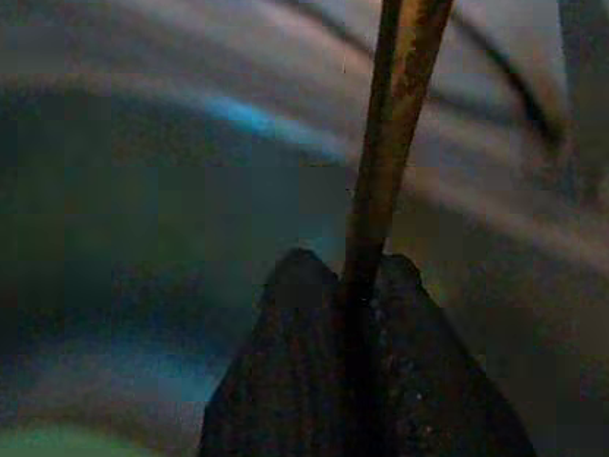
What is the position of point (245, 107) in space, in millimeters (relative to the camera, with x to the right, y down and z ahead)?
(-27, -53, 257)

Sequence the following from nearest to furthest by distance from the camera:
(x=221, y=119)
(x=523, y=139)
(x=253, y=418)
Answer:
(x=253, y=418) → (x=221, y=119) → (x=523, y=139)

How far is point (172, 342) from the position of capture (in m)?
0.293

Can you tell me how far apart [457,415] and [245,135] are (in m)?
0.198

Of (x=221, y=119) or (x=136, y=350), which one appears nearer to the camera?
(x=221, y=119)

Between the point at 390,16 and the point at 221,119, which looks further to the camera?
the point at 221,119

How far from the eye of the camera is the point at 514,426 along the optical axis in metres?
0.064

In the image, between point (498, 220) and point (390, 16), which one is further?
point (498, 220)

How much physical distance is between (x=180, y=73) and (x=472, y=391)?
0.230 m

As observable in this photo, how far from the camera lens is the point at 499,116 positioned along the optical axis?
0.301 meters

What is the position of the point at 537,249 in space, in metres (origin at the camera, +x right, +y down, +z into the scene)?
(0.097, 0.009, 0.243)

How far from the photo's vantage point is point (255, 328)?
76 mm

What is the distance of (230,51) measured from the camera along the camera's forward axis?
0.973 ft

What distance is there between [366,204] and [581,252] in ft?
0.658

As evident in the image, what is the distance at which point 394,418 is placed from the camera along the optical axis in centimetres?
6.6

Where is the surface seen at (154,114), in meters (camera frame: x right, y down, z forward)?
(-0.063, -0.047, 0.242)

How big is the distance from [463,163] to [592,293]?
0.082 meters

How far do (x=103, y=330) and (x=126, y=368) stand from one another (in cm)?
2.3

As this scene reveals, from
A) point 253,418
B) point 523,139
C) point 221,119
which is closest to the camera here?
point 253,418

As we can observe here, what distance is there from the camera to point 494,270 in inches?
9.77

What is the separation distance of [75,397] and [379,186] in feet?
0.830

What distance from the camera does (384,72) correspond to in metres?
0.068

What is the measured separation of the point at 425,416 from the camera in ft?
0.210
